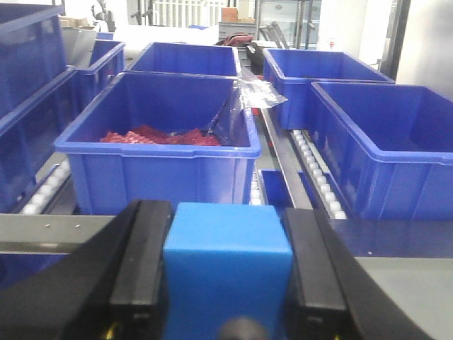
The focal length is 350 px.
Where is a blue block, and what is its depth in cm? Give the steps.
Location: (228, 255)
Opposite edges: (165, 271), (289, 271)
Size in pixels = 289 - 165 = 124 px
Actual size ≈ 3.3 cm
Distance = focal length * actual size / size in pixels = 350 * 3.3 / 124 = 9.3 cm
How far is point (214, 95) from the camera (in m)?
1.045
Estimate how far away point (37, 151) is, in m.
0.781
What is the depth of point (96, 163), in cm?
59.9
